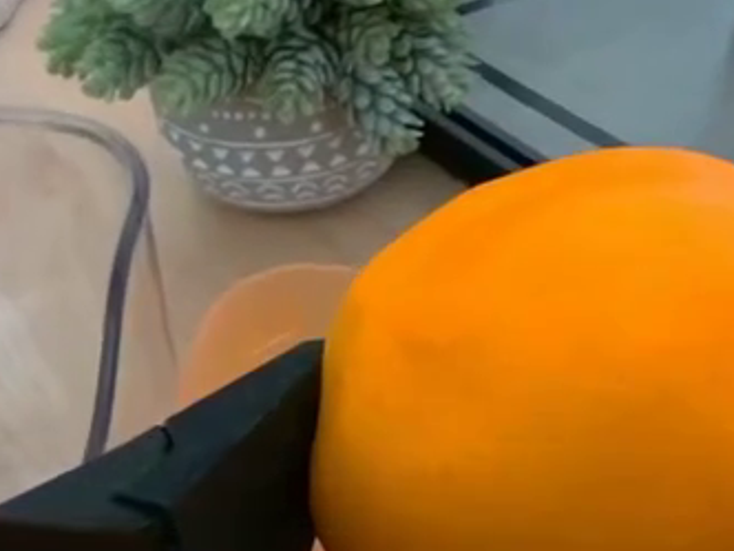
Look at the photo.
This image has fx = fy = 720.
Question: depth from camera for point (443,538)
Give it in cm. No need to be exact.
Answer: 7 centimetres

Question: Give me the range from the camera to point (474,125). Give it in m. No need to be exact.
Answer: 0.29 metres

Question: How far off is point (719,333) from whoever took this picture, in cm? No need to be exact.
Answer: 7 centimetres

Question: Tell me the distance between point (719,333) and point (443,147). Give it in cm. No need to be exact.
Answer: 24 centimetres

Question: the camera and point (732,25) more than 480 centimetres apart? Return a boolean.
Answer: false

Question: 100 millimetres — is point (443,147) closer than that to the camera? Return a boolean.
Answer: false

